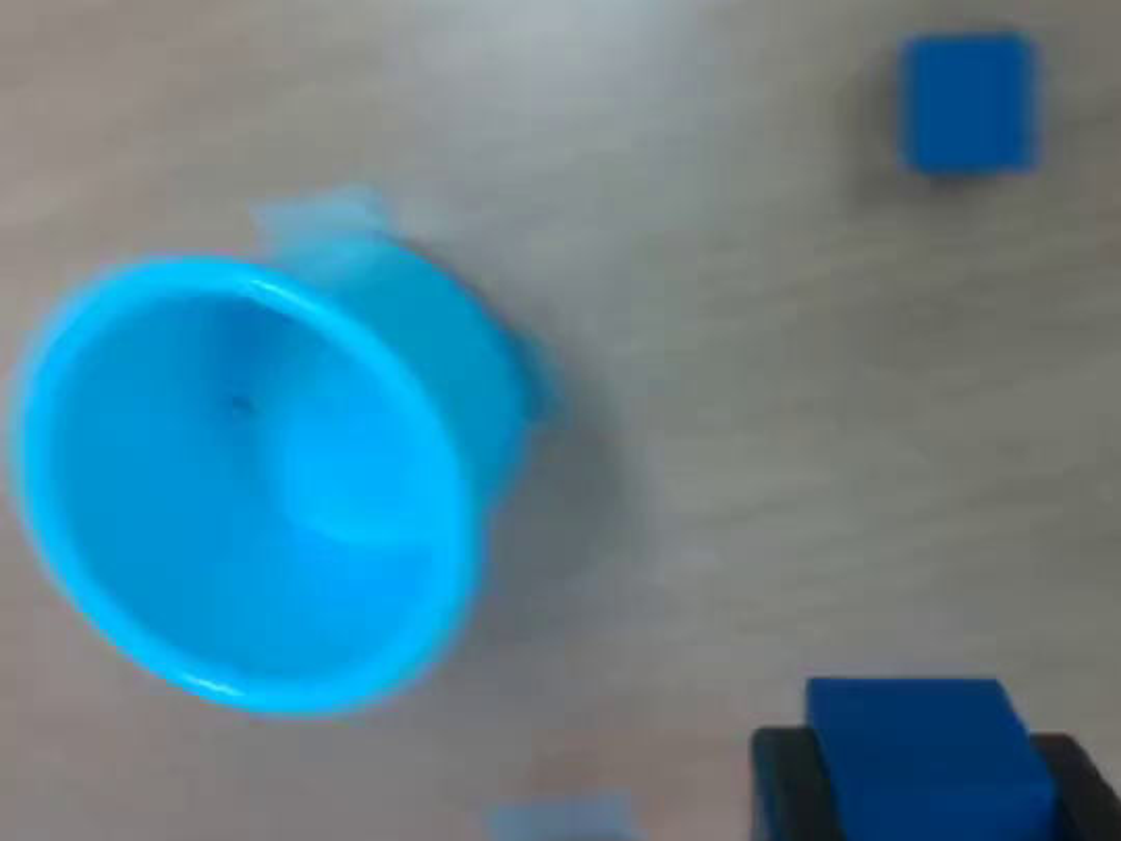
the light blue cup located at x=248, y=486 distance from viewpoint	335 millimetres
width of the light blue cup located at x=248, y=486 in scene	102 millimetres
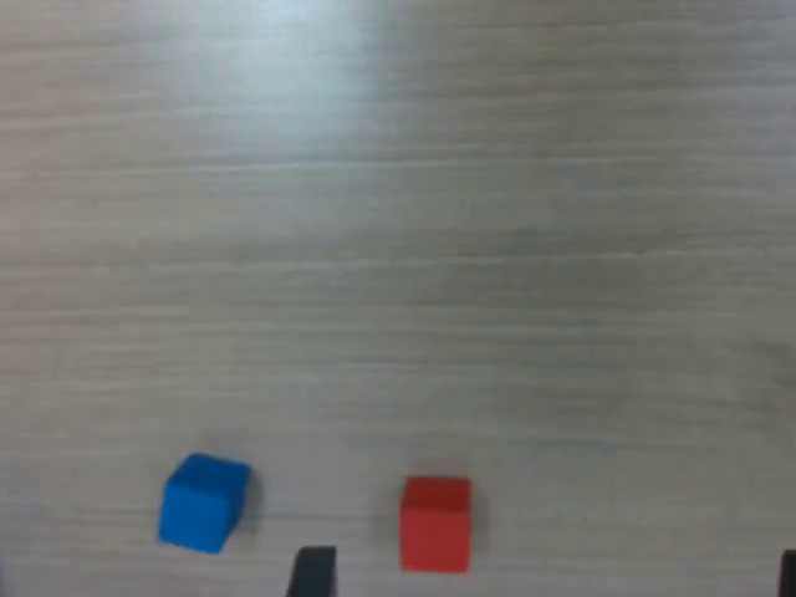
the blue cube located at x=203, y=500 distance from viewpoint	288 millimetres
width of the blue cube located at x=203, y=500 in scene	33 millimetres
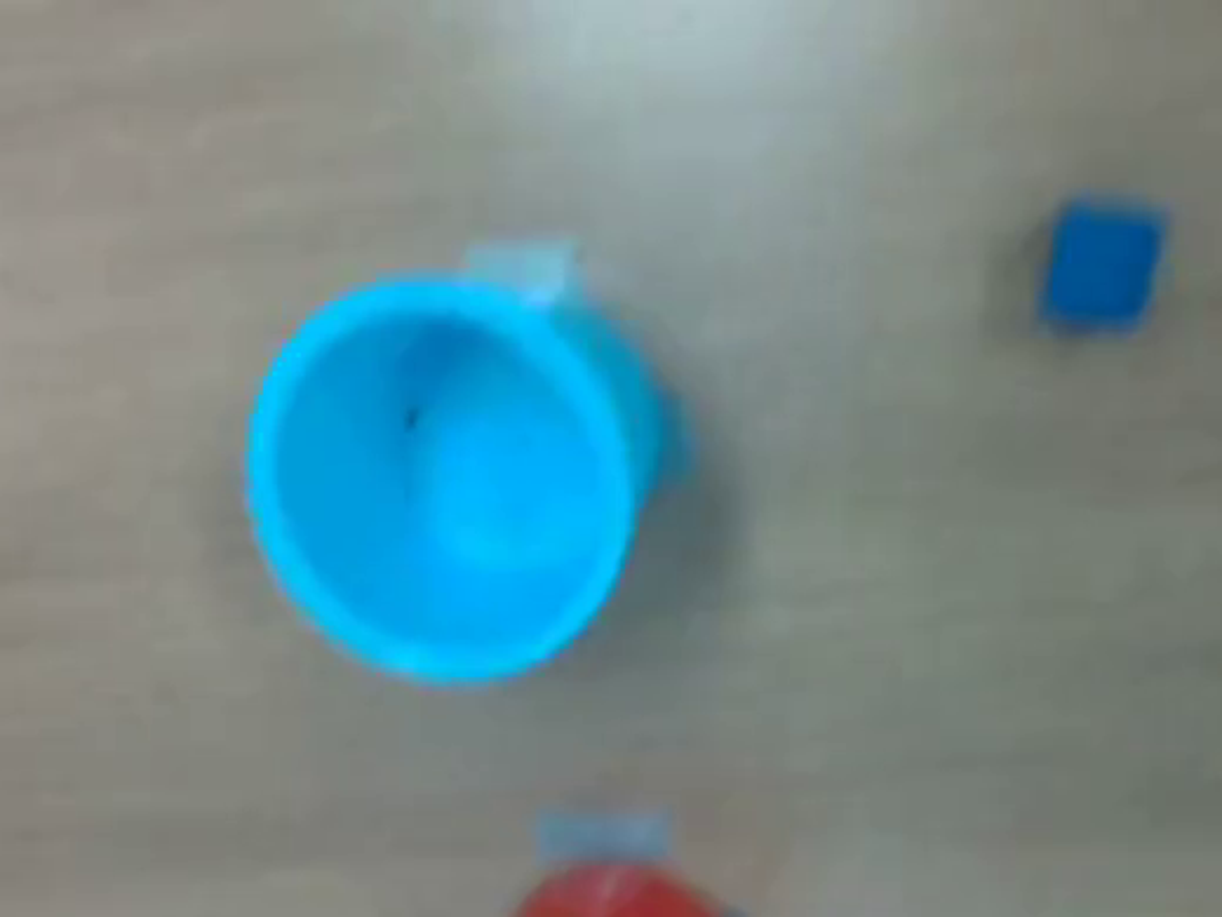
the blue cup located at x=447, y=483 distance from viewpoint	429 millimetres
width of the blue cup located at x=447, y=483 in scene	100 millimetres
